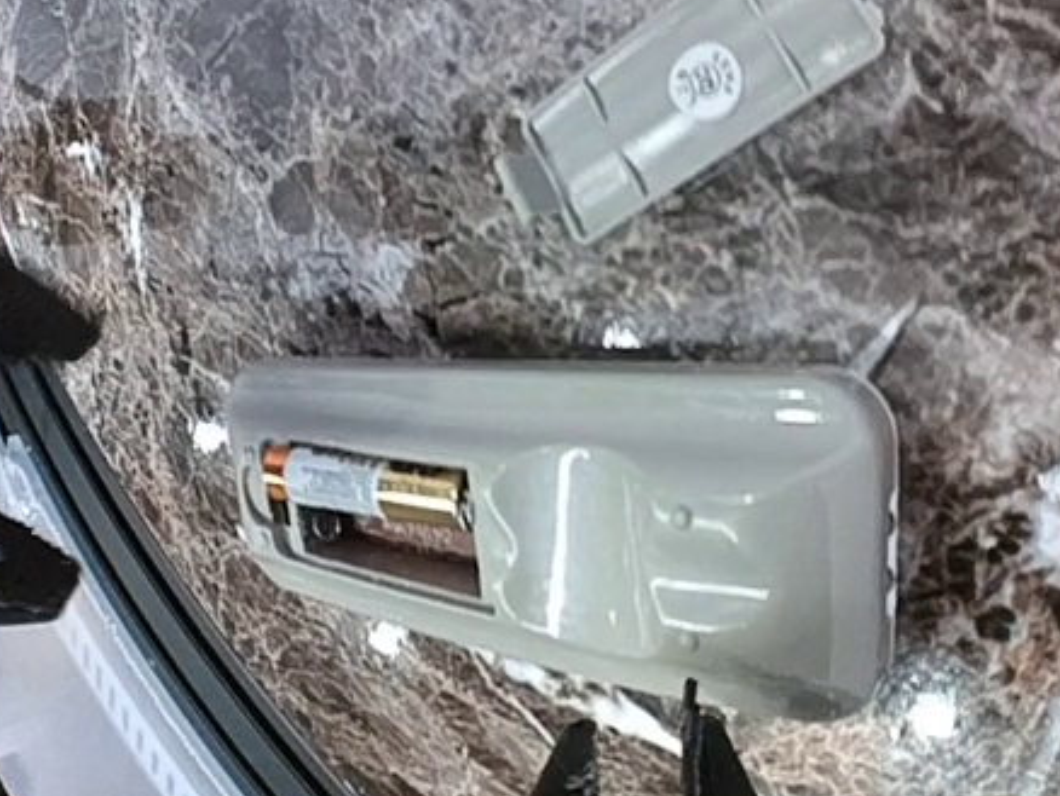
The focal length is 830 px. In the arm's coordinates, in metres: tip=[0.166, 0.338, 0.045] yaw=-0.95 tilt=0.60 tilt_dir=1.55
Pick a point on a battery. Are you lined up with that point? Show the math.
Battery: pixel (303, 475)
Where the gripper would land if lowered straight down: (688, 703)
Gap right in the image ≈ -0.071 m
Gap up in the image ≈ 0.023 m
Image right, in the arm's axes = (cos(yaw), sin(yaw)) = (cos(-0.95), sin(-0.95)) = (0.582, -0.813)
Image up, in the arm's axes = (-sin(yaw), cos(yaw)) = (0.813, 0.582)
Move = gap right · image right + gap up · image up = -0.071 · (0.582, -0.813) + 0.023 · (0.813, 0.582) = (-0.023, 0.071) m
Goal = tip + move = (0.166, 0.338) + (-0.023, 0.071) = (0.143, 0.409) m
Length of the move = √((-0.023)² + 0.071²) = 0.075 m
Lined up (within 0.02 m)? 0.075 ≥ 0.02, so no
